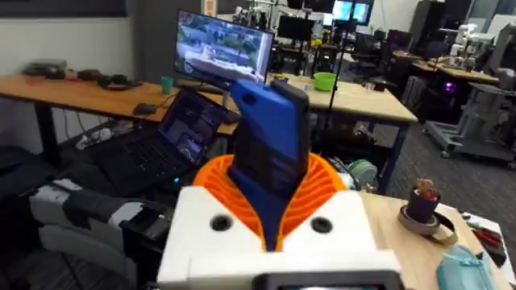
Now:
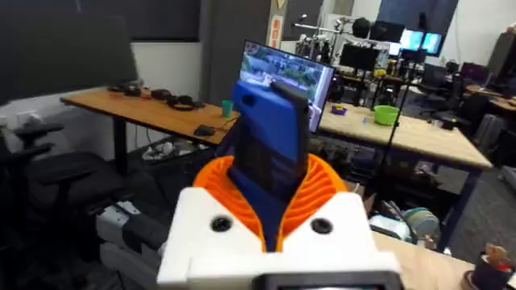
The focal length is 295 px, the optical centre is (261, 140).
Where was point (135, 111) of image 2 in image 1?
[61, 95]
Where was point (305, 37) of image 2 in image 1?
[241, 9]
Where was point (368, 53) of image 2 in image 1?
[304, 24]
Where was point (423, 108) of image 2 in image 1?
[357, 75]
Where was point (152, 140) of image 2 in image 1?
[86, 127]
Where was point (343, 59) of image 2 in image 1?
[280, 31]
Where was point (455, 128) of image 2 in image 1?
[386, 89]
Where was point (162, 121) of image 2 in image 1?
[95, 103]
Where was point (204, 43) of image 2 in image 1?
[133, 17]
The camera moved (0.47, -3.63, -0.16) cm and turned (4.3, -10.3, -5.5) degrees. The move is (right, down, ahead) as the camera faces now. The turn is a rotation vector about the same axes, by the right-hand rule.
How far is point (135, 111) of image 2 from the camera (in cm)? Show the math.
Match in image 1: (61, 95)
Lens distortion: small
With the camera's turn undone = (61, 95) rotated by (-4.3, 10.3, 5.5) degrees = (136, 106)
Shift in y = 106 - 111 = -5 px, too small to triangulate
Depth by eye ≈ 188.6 cm
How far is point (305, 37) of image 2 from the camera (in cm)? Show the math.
Match in image 1: (241, 9)
Lens distortion: small
With the camera's turn undone = (241, 9) rotated by (-4.3, 10.3, 5.5) degrees = (305, 35)
Shift in y = 35 - 37 = -2 px, too small to triangulate
Depth by eye ≈ 512.2 cm
